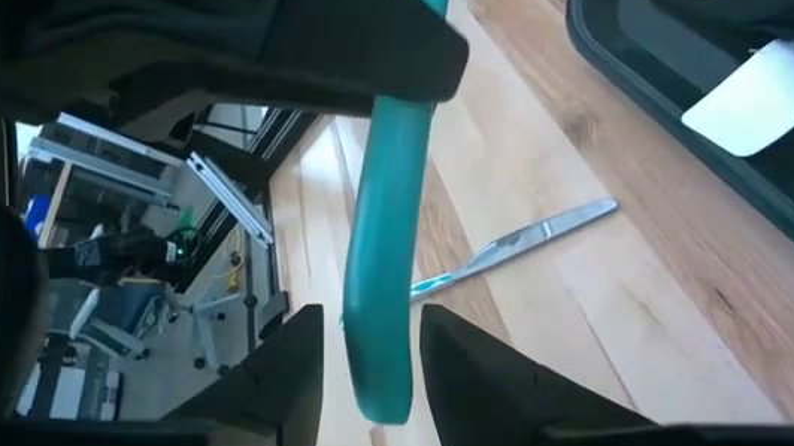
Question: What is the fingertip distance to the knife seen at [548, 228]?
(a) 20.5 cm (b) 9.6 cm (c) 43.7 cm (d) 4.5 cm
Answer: a

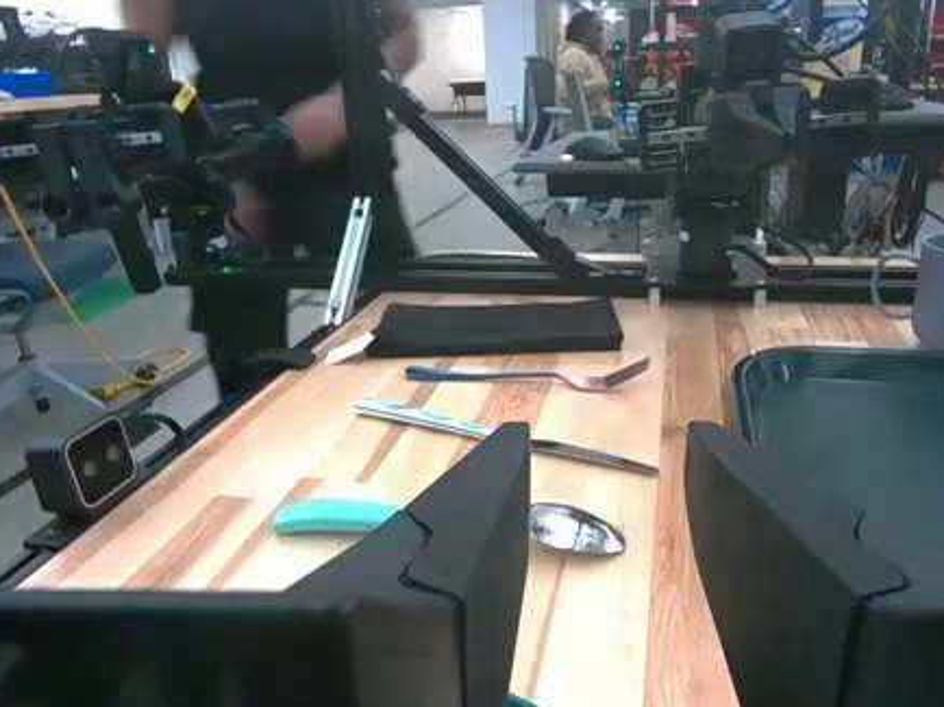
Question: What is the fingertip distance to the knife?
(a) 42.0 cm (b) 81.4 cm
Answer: a

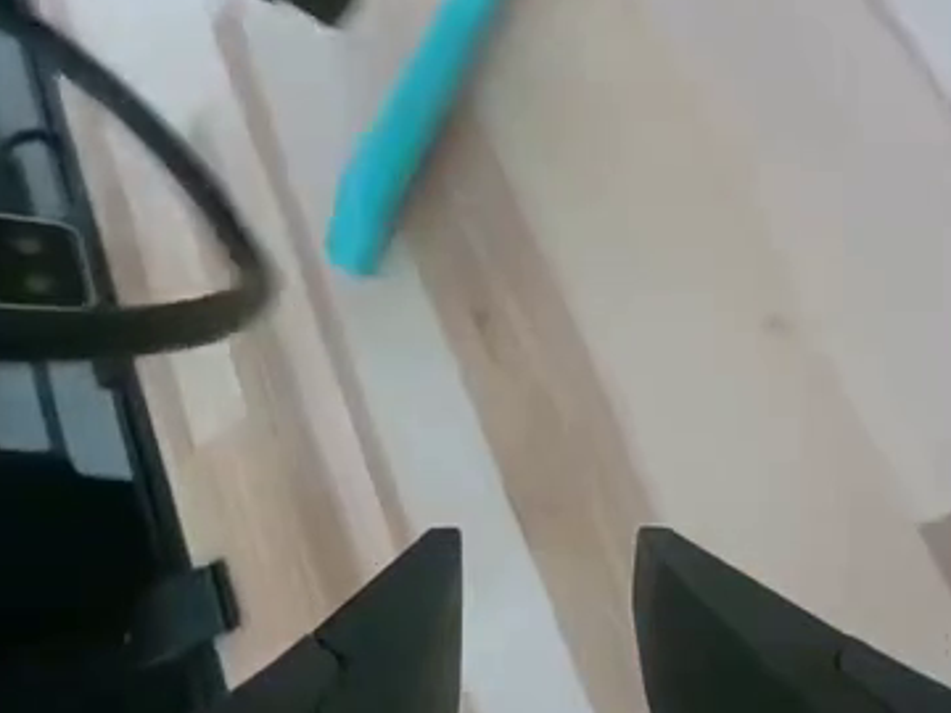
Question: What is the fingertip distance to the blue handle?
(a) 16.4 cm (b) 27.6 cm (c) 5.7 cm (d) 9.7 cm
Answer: a

